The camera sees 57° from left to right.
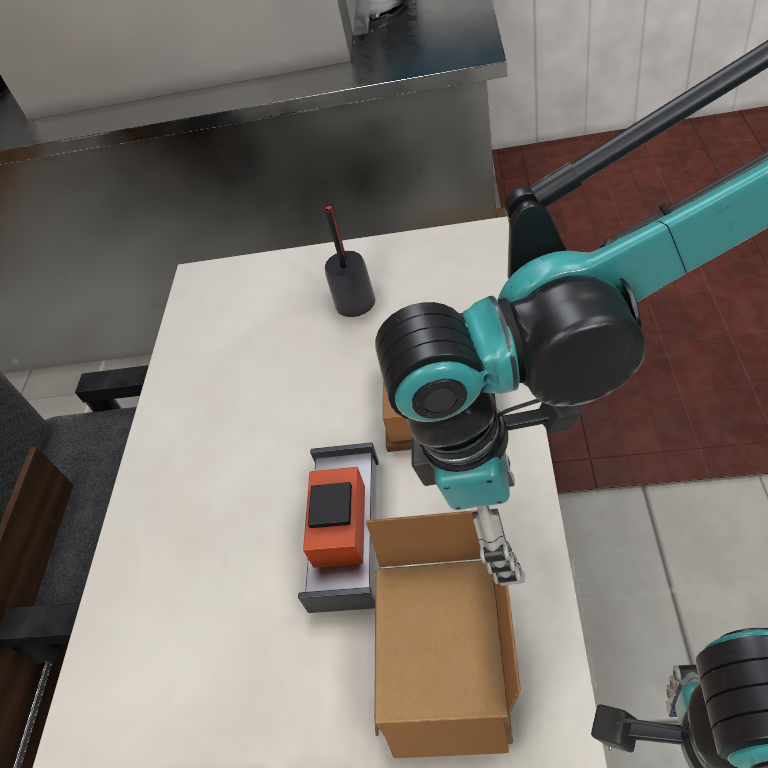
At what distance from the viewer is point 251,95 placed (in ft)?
6.163

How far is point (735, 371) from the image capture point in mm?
2114

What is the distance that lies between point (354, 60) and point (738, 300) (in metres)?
1.418

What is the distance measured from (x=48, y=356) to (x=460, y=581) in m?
2.218

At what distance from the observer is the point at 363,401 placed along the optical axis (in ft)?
4.403

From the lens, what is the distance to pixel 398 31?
77.30 inches

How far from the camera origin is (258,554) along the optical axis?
117.2cm

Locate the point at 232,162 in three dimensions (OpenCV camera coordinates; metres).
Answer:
(-0.433, -0.633, 2.022)

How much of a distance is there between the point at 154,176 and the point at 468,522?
1.593 meters

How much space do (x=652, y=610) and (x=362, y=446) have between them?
973 millimetres

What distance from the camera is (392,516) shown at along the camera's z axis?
1172 mm

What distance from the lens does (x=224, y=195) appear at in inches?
82.96

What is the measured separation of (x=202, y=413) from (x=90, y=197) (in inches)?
42.42

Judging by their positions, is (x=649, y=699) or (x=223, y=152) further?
(x=223, y=152)

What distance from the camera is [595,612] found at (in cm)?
174.4

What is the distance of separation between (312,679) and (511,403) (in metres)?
0.574

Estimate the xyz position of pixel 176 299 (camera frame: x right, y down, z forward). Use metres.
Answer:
(-0.482, -0.196, 1.642)

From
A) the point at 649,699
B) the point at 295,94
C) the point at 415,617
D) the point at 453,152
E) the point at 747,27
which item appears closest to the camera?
the point at 415,617

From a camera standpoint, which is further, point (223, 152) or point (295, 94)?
point (223, 152)

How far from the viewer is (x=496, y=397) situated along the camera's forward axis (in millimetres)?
1291

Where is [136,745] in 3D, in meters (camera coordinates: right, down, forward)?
(-0.354, 0.517, 1.010)

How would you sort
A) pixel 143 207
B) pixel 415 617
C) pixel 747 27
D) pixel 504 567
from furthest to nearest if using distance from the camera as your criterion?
pixel 747 27, pixel 143 207, pixel 415 617, pixel 504 567

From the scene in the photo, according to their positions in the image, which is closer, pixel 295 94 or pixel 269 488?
pixel 269 488
